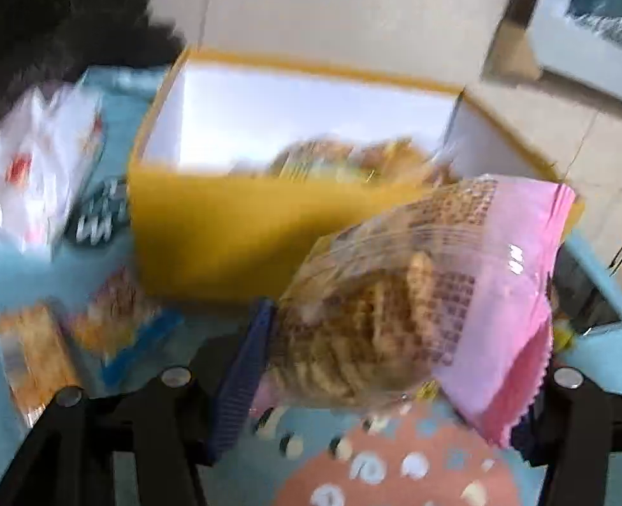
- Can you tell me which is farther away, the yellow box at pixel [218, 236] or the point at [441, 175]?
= point at [441, 175]
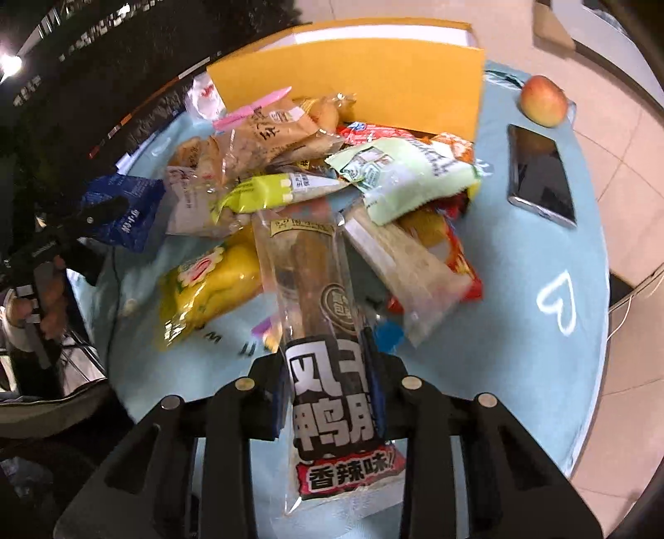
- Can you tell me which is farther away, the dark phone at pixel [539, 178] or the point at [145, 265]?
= point at [145, 265]
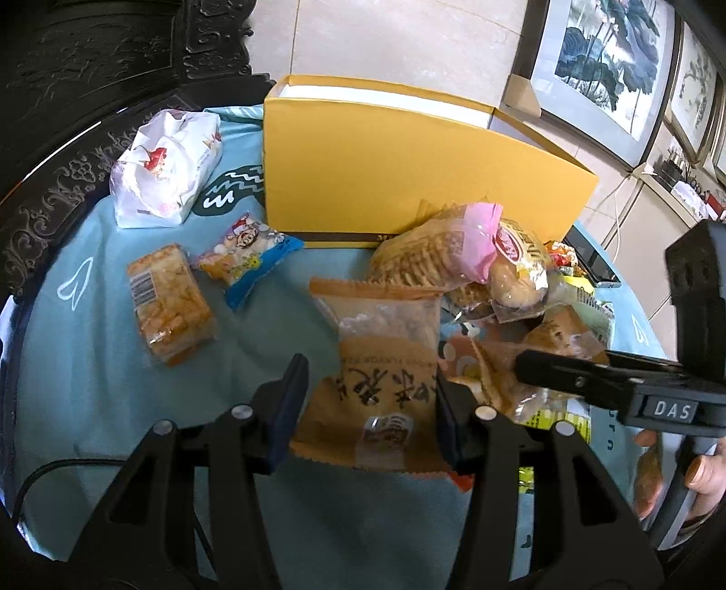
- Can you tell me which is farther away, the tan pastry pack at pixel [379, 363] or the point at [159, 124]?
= point at [159, 124]
